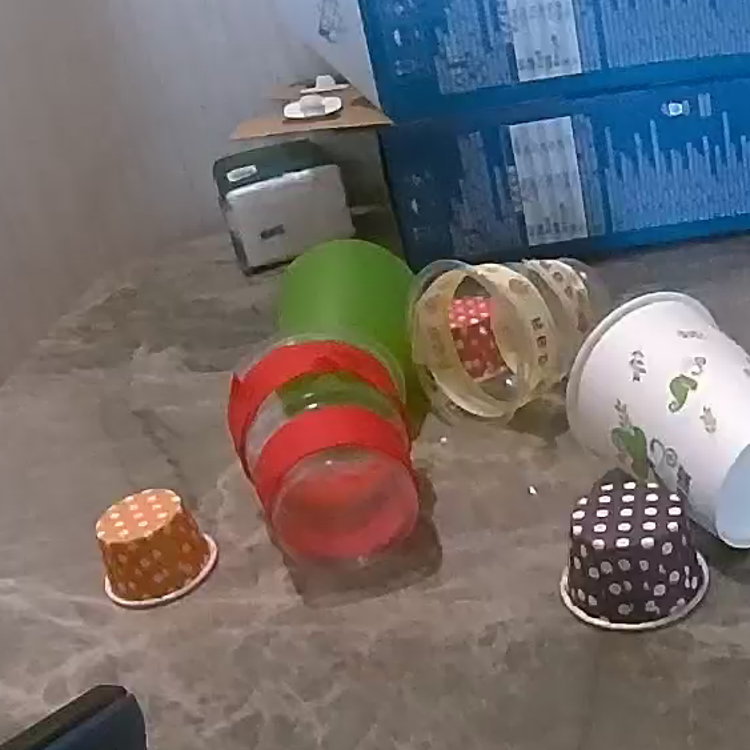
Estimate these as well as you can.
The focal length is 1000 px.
Can you see an upside-down purple dotted paper cup? Return a boolean. -> true
